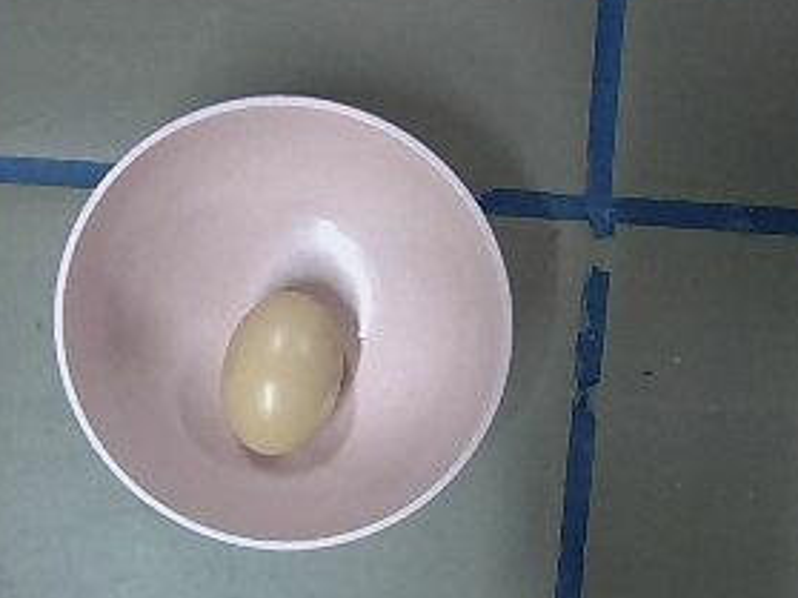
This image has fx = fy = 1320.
Q: Which would take more wrapping paper to cover completely, the egg at 287,356 or the bowl at 253,198?
1) the bowl 2) the egg
A: 1)
Q: A slot cut to match the width of the egg at 287,356 is used for the bowl at 253,198. Is the slot too narrow or too wide for it?
1) too wide 2) too narrow
A: 2)
